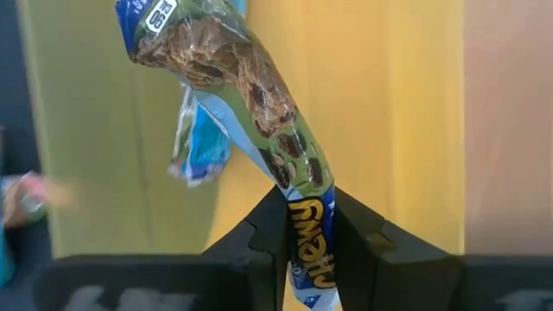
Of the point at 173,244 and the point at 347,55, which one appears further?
the point at 173,244

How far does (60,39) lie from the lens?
7.59 inches

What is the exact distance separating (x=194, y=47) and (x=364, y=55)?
121 millimetres

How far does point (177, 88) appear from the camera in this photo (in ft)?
0.610

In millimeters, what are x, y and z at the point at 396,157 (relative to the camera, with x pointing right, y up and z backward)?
(72, -2, -170)

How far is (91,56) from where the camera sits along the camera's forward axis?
19.0 cm

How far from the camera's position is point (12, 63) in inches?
7.87

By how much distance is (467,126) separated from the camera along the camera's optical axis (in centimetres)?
16.5

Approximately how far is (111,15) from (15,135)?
117 millimetres

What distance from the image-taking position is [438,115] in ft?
0.546

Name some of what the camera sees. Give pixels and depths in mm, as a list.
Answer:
- bar [259,104]: 80 mm

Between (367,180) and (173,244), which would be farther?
(173,244)

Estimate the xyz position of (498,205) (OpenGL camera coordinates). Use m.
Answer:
(0.133, -0.030, -0.166)

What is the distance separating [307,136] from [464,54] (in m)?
0.139

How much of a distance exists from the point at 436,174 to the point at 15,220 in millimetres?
287

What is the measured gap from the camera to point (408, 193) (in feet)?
0.563

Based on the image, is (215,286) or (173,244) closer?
(215,286)

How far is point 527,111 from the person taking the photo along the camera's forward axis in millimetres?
159
